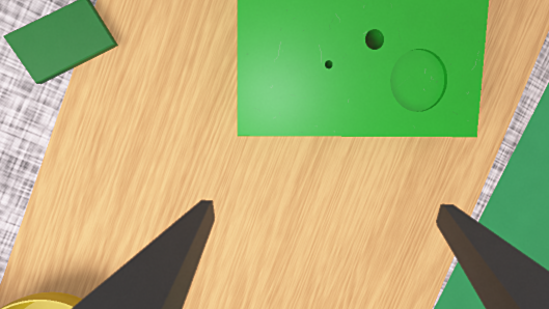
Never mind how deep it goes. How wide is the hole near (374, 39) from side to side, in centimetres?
1.6

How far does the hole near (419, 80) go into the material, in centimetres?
0.4

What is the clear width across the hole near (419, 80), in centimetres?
5.0

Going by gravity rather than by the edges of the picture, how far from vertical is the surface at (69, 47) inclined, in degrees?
90

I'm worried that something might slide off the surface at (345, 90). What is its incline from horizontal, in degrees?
0

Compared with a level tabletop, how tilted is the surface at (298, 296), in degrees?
0

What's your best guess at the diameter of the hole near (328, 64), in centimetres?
0.6

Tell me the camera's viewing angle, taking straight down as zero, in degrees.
10

